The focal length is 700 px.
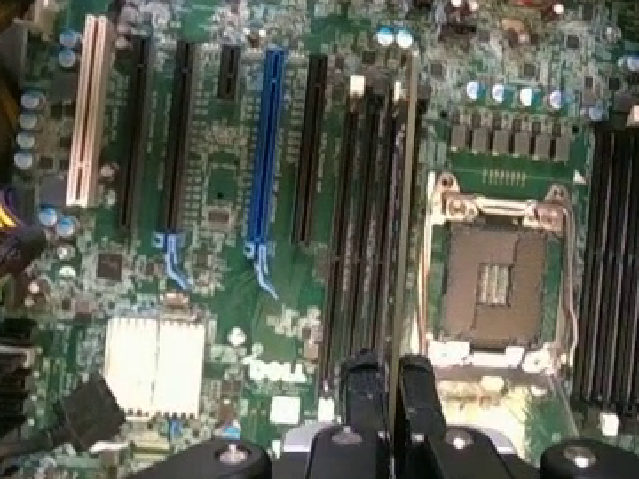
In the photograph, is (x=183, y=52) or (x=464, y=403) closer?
(x=183, y=52)

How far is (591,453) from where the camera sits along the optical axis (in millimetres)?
106

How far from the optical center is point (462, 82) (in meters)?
0.33

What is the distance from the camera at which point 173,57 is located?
323 mm

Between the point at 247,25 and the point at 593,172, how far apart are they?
182 millimetres

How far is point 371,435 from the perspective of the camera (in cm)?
11.8

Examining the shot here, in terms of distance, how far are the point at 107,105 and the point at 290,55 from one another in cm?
8.9

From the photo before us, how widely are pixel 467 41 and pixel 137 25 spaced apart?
0.16m

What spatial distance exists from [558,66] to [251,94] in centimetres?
15.1

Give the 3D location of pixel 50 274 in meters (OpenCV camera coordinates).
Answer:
(-0.124, 0.016, 0.327)

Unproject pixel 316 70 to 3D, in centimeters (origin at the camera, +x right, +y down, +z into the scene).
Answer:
(-0.1, -7.9, 32.1)

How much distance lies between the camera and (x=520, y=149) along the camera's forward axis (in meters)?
0.33

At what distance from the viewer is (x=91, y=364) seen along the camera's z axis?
0.33 meters

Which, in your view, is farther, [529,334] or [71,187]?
[529,334]

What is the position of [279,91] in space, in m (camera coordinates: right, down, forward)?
(-0.018, -0.069, 0.319)

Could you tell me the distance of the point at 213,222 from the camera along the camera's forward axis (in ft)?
1.08

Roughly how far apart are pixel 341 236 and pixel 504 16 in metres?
0.13

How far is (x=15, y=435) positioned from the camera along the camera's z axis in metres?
0.32

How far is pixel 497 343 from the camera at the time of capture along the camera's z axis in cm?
34.0

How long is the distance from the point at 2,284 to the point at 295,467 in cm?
22.3

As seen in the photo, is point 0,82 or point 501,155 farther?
point 501,155
